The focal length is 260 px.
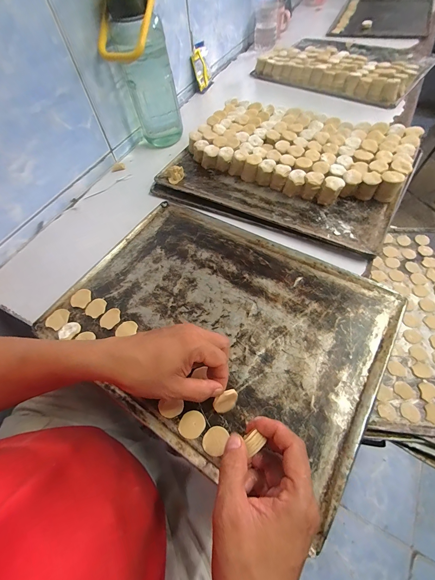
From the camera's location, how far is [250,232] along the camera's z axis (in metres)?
0.47

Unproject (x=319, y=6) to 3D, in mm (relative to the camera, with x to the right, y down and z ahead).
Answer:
(466, -1299, 1175)

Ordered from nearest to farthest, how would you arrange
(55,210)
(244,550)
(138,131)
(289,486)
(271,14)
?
(244,550) → (289,486) → (55,210) → (138,131) → (271,14)

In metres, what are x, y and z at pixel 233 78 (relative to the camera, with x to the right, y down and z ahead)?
(0.055, -0.707, 0.857)

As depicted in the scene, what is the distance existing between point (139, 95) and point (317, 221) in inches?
20.73

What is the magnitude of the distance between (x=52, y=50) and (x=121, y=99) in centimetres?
16.4

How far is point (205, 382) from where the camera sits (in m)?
0.28

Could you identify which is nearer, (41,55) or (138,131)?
(41,55)

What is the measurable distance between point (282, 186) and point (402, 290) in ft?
1.15

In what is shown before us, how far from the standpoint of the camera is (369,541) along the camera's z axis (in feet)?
2.76

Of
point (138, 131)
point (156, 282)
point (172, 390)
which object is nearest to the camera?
point (172, 390)

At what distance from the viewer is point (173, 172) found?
0.53 metres

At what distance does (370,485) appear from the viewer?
924 mm

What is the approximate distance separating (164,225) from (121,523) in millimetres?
442

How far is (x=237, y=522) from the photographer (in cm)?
19.2

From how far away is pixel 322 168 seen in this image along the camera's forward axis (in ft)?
1.57

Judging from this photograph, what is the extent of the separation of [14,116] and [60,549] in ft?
1.94

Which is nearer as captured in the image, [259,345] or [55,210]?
[259,345]

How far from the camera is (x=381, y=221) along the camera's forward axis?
1.448ft

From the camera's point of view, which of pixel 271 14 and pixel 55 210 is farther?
pixel 271 14

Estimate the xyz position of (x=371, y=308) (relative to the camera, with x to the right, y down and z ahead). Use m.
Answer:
(0.218, 0.027, 0.362)

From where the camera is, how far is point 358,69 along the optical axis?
71.0 cm

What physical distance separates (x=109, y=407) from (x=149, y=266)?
28.5 centimetres
